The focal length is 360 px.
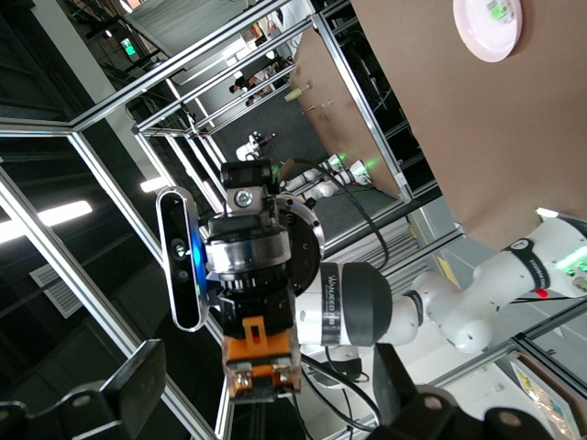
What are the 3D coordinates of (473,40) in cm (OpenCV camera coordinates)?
(38.8, -39.4, 76.6)

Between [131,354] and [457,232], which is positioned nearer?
[131,354]

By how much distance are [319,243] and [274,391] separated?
13.5 centimetres

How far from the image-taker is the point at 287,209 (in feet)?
1.070

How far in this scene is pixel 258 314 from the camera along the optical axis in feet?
0.817

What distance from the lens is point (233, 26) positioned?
1.300m

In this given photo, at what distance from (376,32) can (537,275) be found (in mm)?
959

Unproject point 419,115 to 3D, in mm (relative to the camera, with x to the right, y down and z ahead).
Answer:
(453, -386, 1293)

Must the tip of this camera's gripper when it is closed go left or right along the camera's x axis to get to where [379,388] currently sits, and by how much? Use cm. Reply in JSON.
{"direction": "right", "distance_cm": 4.3}

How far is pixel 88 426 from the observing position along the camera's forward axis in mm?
95

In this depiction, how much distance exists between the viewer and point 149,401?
0.133 meters

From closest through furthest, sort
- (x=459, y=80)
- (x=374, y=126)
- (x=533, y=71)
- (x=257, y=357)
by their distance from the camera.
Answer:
(x=257, y=357), (x=533, y=71), (x=459, y=80), (x=374, y=126)

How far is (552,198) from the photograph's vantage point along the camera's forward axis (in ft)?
2.737

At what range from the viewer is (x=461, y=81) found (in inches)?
36.55

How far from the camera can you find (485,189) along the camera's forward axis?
1118 mm

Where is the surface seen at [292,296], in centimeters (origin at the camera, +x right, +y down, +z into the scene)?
(-0.3, 5.7, 27.0)

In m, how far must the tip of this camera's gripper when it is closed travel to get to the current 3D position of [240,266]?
0.090

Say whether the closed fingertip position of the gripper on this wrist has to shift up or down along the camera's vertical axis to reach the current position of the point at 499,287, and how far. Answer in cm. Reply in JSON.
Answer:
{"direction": "down", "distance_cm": 8.8}

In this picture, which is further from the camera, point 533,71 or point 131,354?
point 131,354

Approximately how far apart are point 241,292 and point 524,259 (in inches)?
30.99

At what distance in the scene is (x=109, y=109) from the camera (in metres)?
1.337

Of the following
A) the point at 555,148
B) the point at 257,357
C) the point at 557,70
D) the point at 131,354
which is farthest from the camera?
the point at 131,354

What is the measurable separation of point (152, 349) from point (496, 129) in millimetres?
991

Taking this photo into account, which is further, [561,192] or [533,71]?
[561,192]

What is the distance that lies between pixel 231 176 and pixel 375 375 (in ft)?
0.556

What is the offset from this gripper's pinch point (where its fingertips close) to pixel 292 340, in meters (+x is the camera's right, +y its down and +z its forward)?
(0.008, 0.026, 0.092)

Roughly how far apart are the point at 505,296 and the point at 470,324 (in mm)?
140
